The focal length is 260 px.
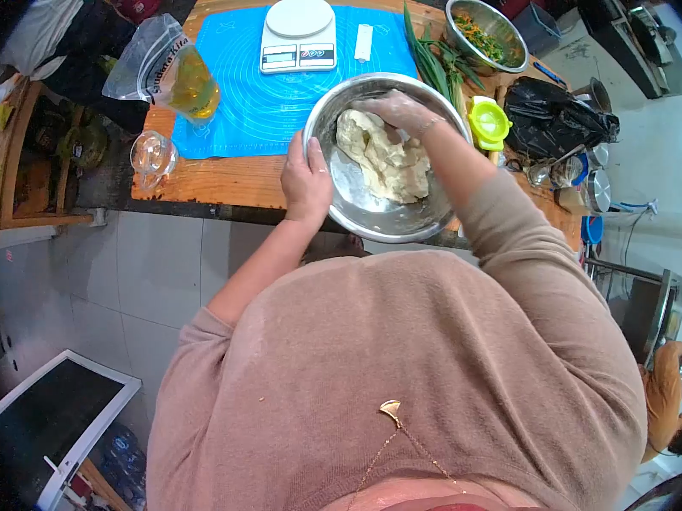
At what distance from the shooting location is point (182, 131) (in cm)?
40.3

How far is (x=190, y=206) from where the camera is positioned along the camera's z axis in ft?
3.252

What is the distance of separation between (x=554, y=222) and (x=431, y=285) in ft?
1.984

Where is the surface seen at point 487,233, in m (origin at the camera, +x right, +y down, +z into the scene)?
(0.165, -0.025, 0.262)

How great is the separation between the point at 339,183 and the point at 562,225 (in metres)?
0.621

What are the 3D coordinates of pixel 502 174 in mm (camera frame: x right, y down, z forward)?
(192, -96, 258)

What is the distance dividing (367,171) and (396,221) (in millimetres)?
104

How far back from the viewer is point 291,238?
1.034ft

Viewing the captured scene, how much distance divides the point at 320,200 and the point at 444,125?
0.644 feet

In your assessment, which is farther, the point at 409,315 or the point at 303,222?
the point at 303,222

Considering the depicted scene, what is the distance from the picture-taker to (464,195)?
0.927 ft

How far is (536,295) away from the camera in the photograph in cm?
17.3

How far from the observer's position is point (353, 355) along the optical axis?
199 mm

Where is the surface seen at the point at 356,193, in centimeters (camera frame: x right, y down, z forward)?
(2.8, -11.2, 46.8)

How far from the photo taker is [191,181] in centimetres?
42.5

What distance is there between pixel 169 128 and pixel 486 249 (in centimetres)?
57.7

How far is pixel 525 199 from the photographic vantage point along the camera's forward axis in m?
0.243

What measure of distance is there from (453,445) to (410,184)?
0.400 m

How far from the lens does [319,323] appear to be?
21.0 centimetres
